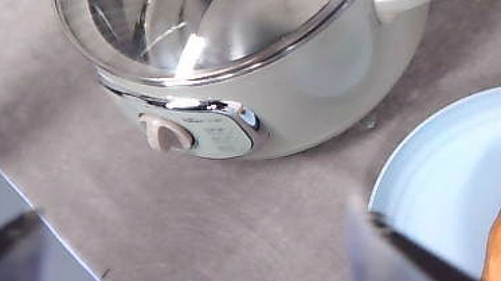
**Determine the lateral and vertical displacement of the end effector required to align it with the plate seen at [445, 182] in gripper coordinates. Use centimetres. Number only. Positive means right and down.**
(15.8, 11.4)

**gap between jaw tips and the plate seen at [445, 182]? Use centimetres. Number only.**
30.2

